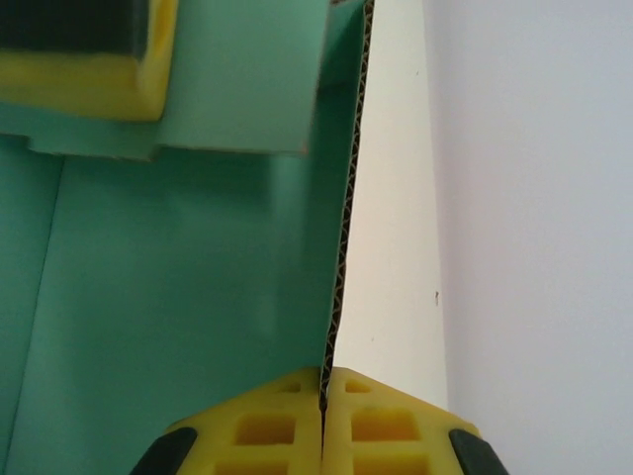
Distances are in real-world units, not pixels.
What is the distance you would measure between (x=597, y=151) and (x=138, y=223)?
18.09 inches

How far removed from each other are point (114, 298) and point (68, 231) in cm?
2.7

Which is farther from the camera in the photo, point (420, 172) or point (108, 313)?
point (420, 172)

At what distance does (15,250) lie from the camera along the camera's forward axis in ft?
0.377

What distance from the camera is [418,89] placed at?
1.388ft

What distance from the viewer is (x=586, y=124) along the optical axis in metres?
0.404

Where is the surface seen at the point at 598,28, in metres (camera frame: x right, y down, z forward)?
(0.276, -0.205, 0.377)

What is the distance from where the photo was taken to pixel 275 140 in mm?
83

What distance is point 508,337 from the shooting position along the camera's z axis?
51.8cm

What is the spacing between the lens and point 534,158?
441 mm

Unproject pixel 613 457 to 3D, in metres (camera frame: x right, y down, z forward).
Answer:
(0.374, 0.279, 0.485)

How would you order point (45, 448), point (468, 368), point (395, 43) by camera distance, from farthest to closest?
point (468, 368), point (395, 43), point (45, 448)

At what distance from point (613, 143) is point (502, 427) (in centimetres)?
41.1

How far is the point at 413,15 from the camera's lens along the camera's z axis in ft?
1.336

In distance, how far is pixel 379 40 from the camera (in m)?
0.335

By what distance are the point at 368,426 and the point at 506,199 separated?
464 millimetres

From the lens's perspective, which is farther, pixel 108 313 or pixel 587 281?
pixel 587 281

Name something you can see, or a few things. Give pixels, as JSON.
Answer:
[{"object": "paper box", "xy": [178, 297]}]
